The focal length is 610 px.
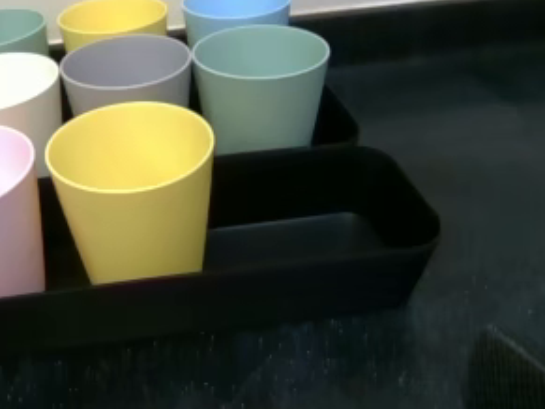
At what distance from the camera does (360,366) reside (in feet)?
0.936

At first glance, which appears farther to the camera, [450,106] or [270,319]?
[450,106]

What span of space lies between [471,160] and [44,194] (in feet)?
0.886

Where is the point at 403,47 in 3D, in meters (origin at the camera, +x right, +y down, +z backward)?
(0.106, -0.131, -0.531)

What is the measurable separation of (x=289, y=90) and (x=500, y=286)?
142 mm

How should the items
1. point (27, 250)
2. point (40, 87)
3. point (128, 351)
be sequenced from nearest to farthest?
point (27, 250)
point (128, 351)
point (40, 87)

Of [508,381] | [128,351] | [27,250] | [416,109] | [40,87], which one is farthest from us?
[416,109]

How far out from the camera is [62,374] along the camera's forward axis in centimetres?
26.7

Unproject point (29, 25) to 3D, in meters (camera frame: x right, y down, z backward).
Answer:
(-0.167, -0.124, -0.391)

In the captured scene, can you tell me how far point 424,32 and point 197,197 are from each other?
0.343 metres

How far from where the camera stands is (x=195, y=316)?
27.8cm

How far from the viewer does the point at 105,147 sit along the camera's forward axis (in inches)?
11.29

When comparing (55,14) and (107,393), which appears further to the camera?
(55,14)

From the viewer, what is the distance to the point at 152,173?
0.298 m

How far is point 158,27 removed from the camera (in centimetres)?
36.9

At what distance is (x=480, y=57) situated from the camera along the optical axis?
542mm

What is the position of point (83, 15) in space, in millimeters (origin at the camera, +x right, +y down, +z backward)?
(-127, -128, -390)

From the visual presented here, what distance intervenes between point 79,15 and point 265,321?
0.240 metres

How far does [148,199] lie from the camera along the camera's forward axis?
0.236m

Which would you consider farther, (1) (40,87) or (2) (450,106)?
(2) (450,106)

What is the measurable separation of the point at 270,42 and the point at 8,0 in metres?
0.213

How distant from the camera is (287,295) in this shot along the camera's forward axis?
28.4 cm

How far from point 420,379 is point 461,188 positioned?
0.150 metres
